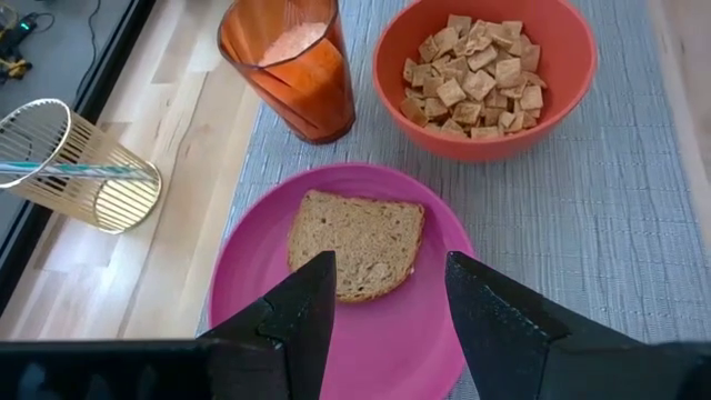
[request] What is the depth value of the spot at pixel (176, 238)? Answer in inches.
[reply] Roughly 12.8 inches
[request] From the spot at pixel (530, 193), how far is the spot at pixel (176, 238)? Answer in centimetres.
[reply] Roughly 30.5 centimetres
